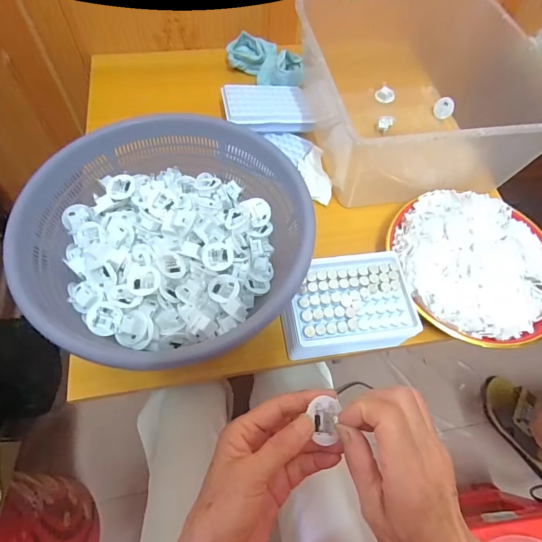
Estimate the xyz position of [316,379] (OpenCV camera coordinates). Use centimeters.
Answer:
(5.6, 13.6, 47.3)

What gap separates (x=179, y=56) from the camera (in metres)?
0.658

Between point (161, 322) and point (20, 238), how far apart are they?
157mm

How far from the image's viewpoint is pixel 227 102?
55.5 centimetres

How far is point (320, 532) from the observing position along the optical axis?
40.7cm

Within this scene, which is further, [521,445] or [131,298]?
[521,445]

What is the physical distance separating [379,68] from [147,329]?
0.654 m

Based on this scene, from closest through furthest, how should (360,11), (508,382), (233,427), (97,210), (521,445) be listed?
(233,427) < (97,210) < (360,11) < (521,445) < (508,382)

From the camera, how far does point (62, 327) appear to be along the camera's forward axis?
0.334 metres

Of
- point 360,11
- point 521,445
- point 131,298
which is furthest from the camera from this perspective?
point 521,445

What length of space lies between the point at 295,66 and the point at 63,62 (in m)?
0.409

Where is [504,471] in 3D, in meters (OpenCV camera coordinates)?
(0.510, 0.438, 0.826)

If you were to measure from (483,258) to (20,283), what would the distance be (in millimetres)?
487

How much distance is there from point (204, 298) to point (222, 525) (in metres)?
0.211

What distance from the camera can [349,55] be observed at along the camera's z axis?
0.728 m

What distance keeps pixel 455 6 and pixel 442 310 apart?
497 mm

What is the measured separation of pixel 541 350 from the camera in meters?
0.947

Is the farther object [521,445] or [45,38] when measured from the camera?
[521,445]

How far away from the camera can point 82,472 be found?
784mm

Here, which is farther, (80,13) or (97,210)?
(80,13)

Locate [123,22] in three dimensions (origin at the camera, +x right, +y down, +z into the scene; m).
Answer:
(-0.249, -0.421, 0.639)

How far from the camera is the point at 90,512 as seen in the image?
0.717 m

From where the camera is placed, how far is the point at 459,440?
863 millimetres
